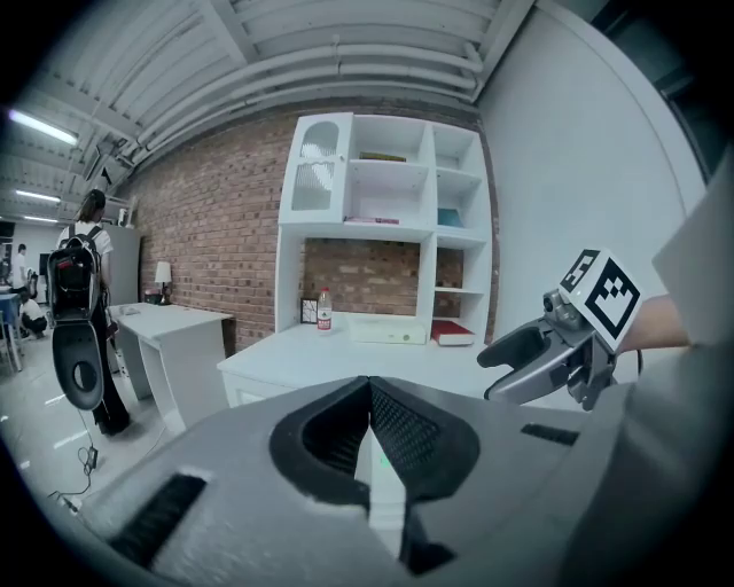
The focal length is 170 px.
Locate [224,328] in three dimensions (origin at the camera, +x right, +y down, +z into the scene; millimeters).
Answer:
(-1089, 274, 1086)

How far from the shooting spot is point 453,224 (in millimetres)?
885

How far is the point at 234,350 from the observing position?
1.092m

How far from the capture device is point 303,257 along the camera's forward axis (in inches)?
40.80

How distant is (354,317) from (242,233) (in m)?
0.993

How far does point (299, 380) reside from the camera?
410 mm

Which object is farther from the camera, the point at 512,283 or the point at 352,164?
the point at 512,283

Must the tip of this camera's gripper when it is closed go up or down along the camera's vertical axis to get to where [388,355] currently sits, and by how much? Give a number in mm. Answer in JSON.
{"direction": "down", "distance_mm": 179}

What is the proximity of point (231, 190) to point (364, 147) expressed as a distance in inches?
41.21

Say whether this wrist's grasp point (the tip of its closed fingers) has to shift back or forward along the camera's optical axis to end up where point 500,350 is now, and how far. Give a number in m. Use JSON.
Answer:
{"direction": "forward", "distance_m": 0.089}

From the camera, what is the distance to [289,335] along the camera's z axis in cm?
74.8

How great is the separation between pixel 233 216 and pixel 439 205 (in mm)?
1430

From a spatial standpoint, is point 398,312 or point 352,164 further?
point 398,312

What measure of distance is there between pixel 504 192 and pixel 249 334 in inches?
80.72

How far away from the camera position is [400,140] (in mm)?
835

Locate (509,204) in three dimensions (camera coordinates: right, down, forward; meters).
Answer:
(0.935, -0.578, 0.869)

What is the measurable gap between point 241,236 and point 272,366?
3.424 feet

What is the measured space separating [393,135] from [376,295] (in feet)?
3.194

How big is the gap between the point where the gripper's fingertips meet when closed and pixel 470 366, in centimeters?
57.4

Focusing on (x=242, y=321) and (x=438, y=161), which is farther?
(x=242, y=321)

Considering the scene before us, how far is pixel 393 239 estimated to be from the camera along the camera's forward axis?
2.999 feet

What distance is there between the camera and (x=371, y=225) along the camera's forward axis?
0.718 m

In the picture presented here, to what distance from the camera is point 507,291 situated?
934 millimetres

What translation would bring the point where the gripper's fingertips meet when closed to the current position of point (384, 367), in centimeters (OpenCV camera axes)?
(4.8, 18.3, 40.8)

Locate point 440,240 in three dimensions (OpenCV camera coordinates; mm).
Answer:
(356, -254, 777)
